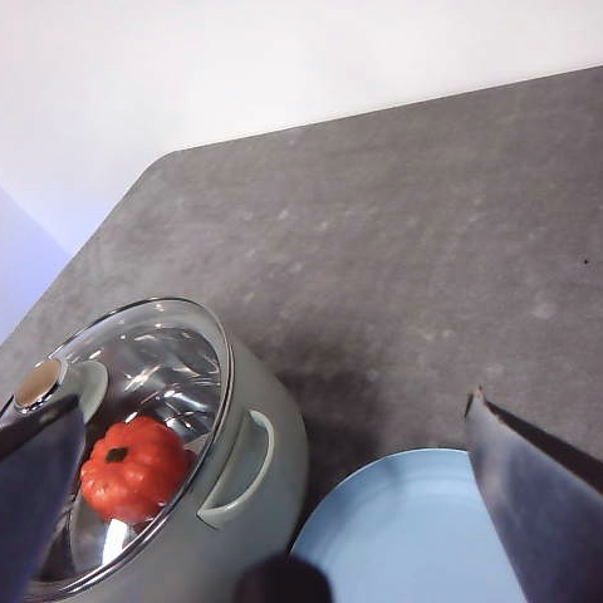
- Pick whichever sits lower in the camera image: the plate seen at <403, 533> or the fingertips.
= the plate seen at <403, 533>
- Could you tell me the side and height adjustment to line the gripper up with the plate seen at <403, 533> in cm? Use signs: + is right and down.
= 8.9, 21.9
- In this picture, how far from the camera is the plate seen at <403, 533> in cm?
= 39.1
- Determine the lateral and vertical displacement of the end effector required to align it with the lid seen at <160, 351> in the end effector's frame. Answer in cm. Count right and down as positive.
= -10.0, 15.0
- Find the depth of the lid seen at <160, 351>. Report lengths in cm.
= 49.8
